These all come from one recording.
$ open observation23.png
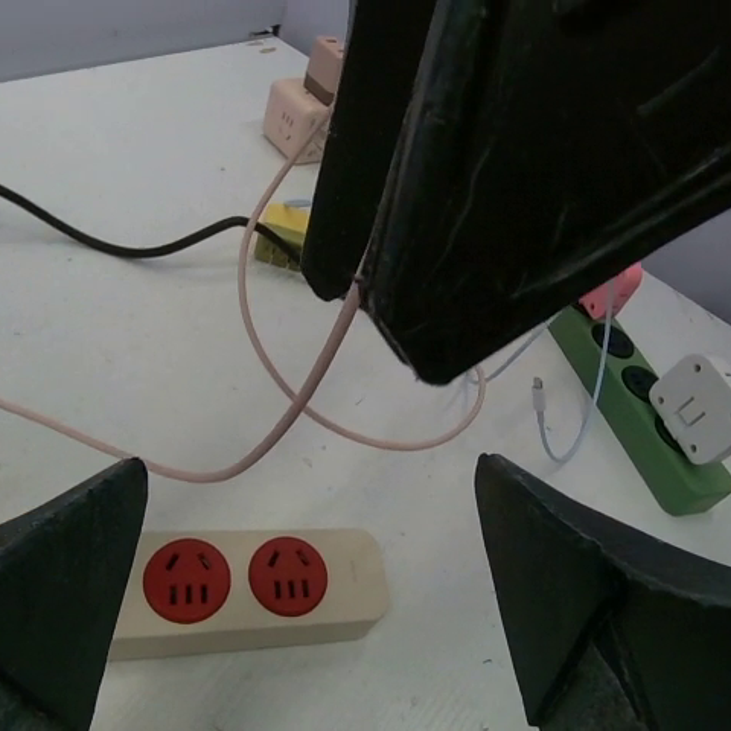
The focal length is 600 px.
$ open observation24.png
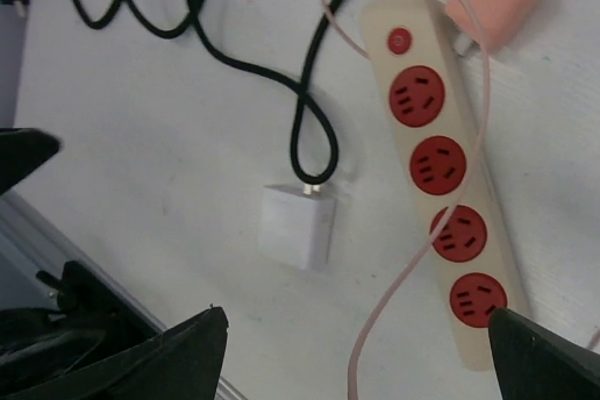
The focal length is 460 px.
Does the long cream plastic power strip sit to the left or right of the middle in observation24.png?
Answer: right
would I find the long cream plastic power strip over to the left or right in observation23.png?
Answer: left
